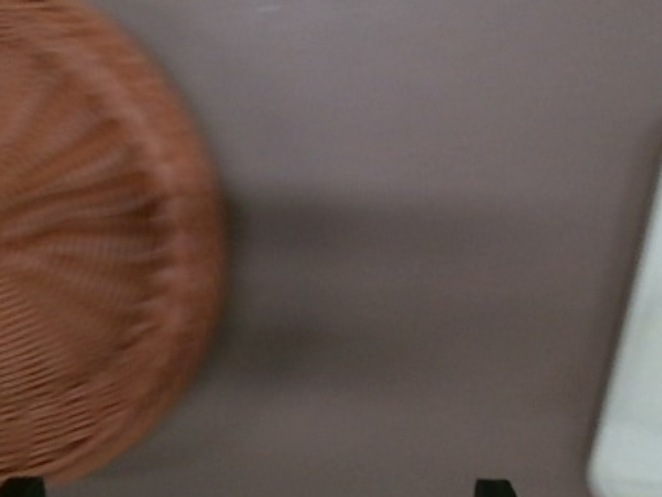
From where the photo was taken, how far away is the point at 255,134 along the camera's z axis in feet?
1.39

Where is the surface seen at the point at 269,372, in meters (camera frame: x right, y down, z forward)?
(-0.039, 0.078, 0.457)

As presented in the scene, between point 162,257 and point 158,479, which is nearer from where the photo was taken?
point 162,257

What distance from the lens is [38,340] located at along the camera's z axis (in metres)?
0.43

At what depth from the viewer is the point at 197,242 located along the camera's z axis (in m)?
0.38

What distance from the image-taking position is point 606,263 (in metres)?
0.45

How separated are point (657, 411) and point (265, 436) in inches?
10.03

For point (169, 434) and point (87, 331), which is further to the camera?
point (169, 434)

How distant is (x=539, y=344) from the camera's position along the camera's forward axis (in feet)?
1.52

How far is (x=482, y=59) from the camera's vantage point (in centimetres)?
42.0

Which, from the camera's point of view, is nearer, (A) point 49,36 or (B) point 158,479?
(A) point 49,36

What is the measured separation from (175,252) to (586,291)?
0.827ft

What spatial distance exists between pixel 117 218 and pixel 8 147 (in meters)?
0.07

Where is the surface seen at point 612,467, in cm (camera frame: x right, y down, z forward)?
(18.6, 14.5, 48.0)

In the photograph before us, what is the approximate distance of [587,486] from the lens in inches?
19.17

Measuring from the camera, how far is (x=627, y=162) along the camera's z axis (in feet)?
1.44

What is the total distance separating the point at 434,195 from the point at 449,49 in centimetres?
8.5

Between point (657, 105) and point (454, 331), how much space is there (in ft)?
0.59

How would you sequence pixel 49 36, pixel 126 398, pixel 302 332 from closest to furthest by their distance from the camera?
pixel 49 36 → pixel 126 398 → pixel 302 332

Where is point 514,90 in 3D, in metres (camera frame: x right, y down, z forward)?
(0.107, -0.092, 0.425)

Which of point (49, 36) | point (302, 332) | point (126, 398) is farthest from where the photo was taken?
point (302, 332)

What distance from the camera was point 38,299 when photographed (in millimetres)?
425

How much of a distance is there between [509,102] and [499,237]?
0.08m
